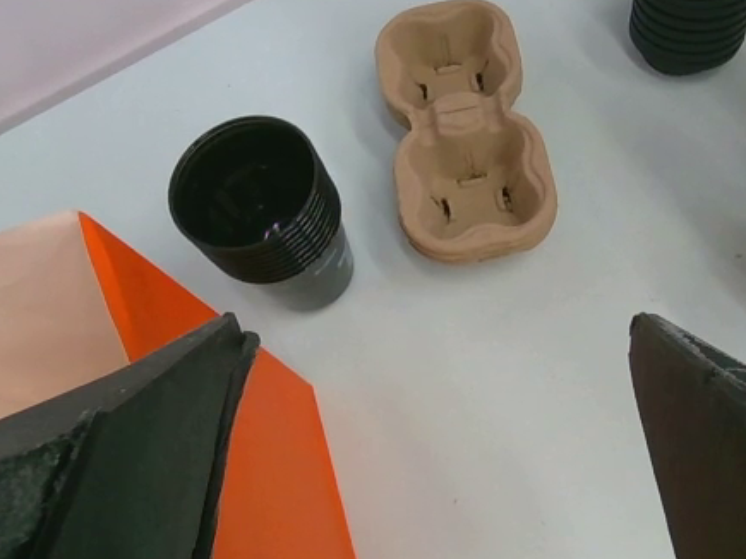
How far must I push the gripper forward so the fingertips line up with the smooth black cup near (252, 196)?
22.4 cm
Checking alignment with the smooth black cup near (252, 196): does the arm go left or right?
left
